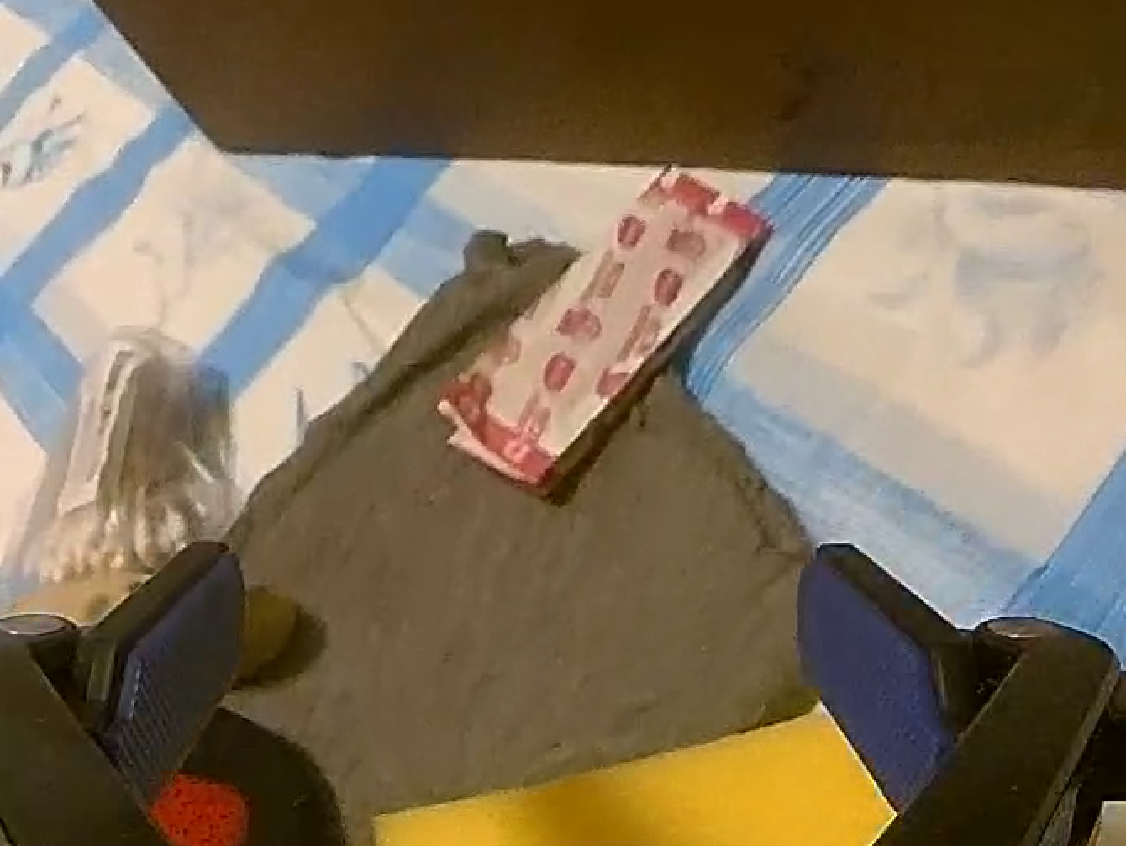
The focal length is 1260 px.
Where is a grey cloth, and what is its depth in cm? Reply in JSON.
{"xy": [526, 584], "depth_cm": 26.8}
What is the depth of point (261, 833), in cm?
24.9
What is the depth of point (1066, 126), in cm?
26.3
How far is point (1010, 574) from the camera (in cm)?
23.3
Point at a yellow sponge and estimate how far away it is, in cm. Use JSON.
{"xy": [594, 845], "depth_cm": 19.4}
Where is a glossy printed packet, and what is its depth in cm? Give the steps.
Location: (610, 340)
Edges: (555, 286), (650, 369)
Size in the image = sqrt((650 - 555)^2 + (369 - 286)^2) = 126 px
True size: about 3.1 cm
Depth = focal length * true size / size in the image = 1260 * 3.1 / 126 = 31.0 cm
